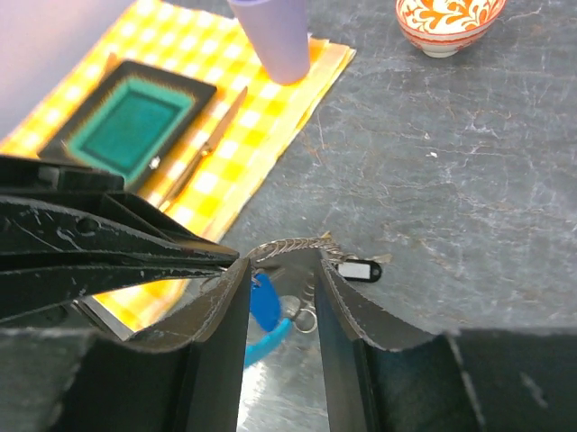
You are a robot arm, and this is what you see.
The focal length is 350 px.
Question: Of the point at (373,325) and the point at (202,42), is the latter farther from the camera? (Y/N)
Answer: Y

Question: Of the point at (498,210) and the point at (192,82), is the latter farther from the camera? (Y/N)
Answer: Y

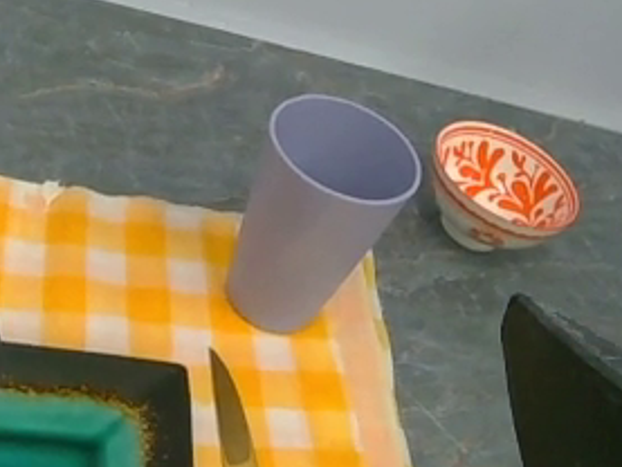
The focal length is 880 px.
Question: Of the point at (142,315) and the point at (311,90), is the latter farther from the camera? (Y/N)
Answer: Y

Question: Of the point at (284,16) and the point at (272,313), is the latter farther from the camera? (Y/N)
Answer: N

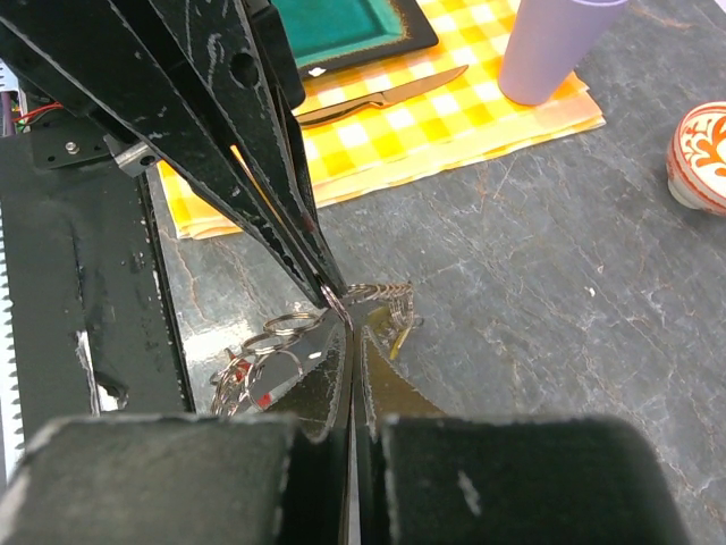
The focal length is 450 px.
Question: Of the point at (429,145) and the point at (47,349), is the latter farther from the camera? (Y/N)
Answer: N

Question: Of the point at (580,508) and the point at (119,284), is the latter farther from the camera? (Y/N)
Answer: Y

